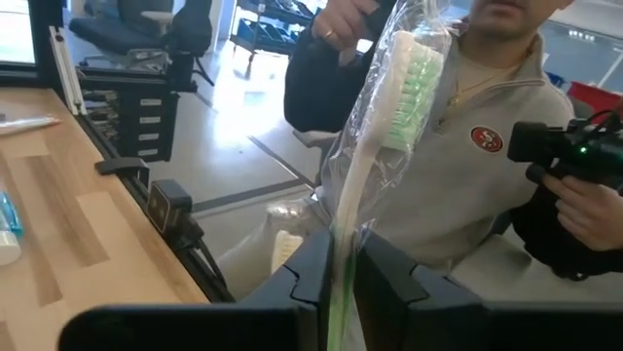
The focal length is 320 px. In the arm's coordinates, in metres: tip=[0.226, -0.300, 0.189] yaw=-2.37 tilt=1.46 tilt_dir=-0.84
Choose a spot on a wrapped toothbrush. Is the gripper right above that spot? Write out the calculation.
Wrapped toothbrush: pixel (390, 88)
Spot straight below the gripper: (342, 233)
Error right in the picture ≈ -0.002 m
Error up in the picture ≈ 0.004 m
Picture right, in the arm's axes = (cos(yaw), sin(yaw)) = (cos(-2.37), sin(-2.37)) = (-0.717, -0.697)
Picture up, in the arm's axes = (-sin(yaw), cos(yaw)) = (0.697, -0.717)
Move = error right × picture right + error up × picture up = -0.002 × (-0.717, -0.697) + 0.004 × (0.697, -0.717) = (0.004, -0.001) m
Goal = tip + move = (0.226, -0.300) + (0.004, -0.001) = (0.230, -0.301) m
Length of the move = √(0.004² + (-0.001)²) = 0.004 m
Lined up (within 0.02 m)? 0.004 < 0.02, so yes
